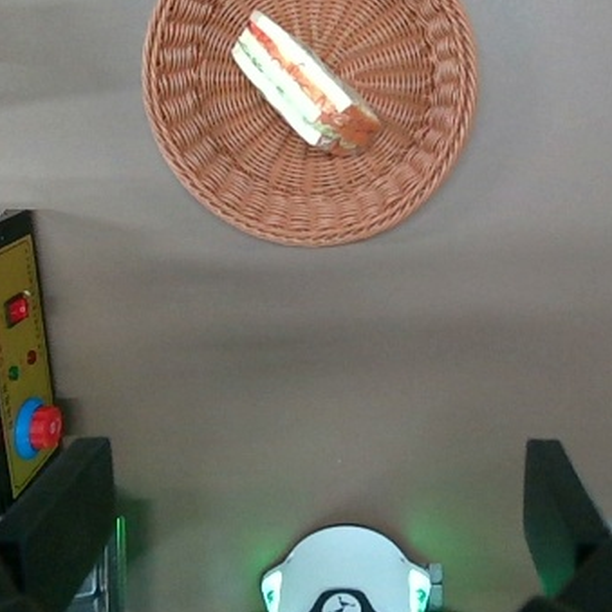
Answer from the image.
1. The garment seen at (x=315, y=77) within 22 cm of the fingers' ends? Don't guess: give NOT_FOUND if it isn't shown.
NOT_FOUND
